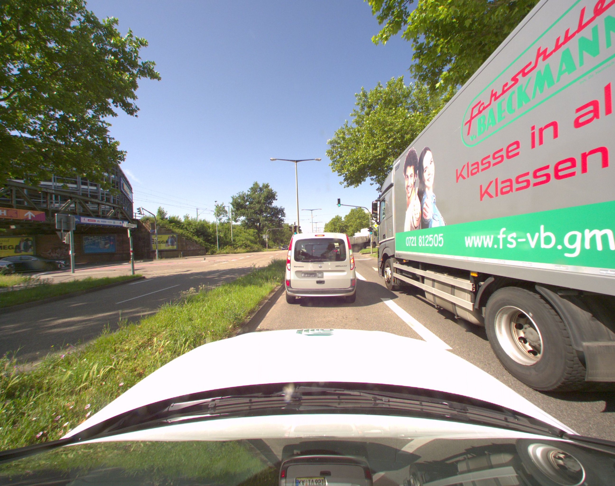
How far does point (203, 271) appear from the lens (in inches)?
614

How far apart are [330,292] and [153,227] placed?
42842 mm

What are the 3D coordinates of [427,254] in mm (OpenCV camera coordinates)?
(2276, 249, 4507)

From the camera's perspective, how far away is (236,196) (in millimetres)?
75917

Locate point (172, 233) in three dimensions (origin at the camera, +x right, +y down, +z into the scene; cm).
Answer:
(-2422, -141, 3995)

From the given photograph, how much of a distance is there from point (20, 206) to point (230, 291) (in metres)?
33.1

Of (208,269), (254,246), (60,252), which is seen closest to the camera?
(208,269)

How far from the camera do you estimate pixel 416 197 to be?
4.91 metres

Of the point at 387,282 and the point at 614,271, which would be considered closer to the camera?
the point at 614,271

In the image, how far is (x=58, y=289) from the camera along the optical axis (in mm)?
8913

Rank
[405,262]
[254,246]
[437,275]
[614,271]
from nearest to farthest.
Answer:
[614,271]
[437,275]
[405,262]
[254,246]

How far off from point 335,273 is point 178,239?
42399 millimetres

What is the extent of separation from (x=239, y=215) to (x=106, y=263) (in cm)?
4468

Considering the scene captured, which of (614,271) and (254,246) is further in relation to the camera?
(254,246)

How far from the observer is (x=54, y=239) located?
32.3 m

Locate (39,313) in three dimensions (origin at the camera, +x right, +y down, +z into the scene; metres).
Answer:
(-7.62, 1.97, 6.44)

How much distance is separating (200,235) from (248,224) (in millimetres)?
28633

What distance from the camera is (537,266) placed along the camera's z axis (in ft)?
7.20

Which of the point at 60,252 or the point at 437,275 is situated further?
the point at 60,252

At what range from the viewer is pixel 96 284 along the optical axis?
10286 mm

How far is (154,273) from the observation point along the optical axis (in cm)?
1649

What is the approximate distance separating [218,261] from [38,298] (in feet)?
58.9

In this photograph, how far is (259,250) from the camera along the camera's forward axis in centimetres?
5789
